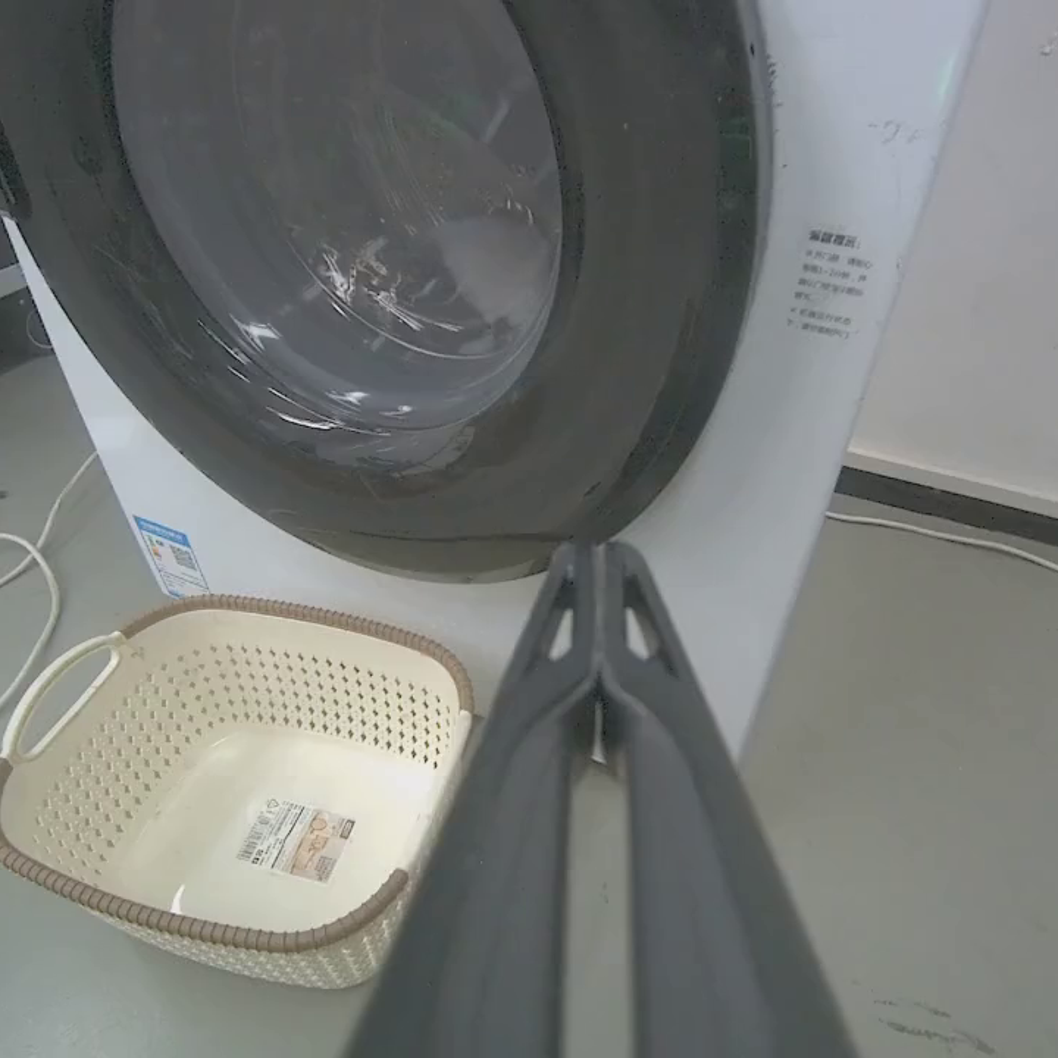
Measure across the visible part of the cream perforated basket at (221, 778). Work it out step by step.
True size ≈ 25.5 cm
Endpoints: (157, 944), (289, 604)
Size in the image = √((289 - 157)² + (944 - 604)²) = 365 px
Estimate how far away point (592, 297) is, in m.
0.339
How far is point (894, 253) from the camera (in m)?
0.306
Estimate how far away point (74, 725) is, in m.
0.522
